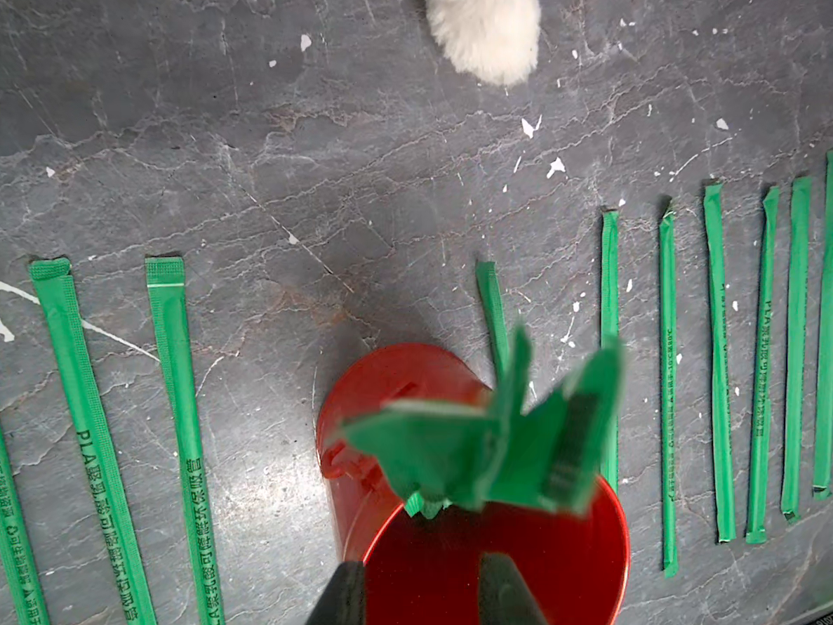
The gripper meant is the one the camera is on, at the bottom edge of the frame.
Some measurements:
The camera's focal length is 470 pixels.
The left-right offset of the red can near (572,554) with respect to the end effector is 56 mm to the right.
The along-axis distance from the fingertips to the red can near (572,554) works out to 58 mm.
